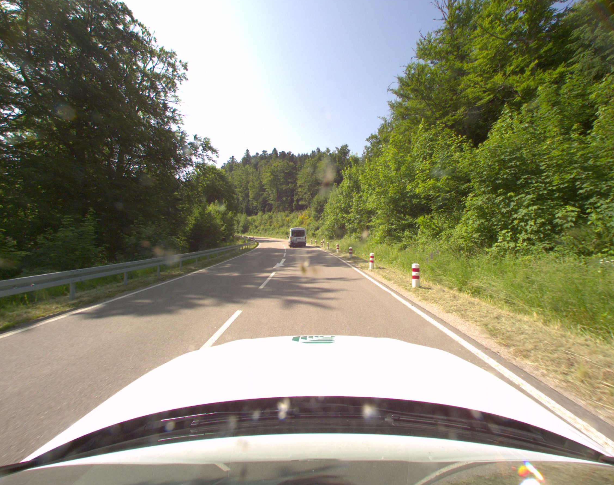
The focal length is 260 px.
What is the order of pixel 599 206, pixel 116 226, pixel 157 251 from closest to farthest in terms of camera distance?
1. pixel 599 206
2. pixel 157 251
3. pixel 116 226

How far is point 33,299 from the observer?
739 cm

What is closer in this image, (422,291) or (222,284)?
(422,291)

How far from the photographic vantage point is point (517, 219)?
28.1ft

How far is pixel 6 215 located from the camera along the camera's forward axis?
692 inches

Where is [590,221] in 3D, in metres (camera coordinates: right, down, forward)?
(7.90, -0.59, 7.28)

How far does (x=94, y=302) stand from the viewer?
21.9 feet

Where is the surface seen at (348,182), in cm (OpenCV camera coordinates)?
(516, -739, 3288)

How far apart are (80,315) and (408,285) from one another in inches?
309

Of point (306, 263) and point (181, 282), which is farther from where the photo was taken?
point (306, 263)

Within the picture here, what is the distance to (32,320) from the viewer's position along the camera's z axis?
5.28 m

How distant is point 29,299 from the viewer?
725 centimetres

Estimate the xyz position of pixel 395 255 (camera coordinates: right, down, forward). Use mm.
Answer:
(4832, 667, 14334)

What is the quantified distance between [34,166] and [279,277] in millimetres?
19102

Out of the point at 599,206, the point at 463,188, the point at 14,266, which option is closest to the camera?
the point at 599,206

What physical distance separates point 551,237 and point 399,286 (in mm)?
4595

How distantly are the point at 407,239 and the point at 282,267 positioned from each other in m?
7.47

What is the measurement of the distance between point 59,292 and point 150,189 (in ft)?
64.2

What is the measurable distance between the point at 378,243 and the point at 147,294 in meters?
16.0

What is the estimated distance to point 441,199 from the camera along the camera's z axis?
1640 centimetres

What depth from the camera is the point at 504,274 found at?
6270mm

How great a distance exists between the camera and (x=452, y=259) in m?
10.5

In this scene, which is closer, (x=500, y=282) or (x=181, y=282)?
(x=500, y=282)
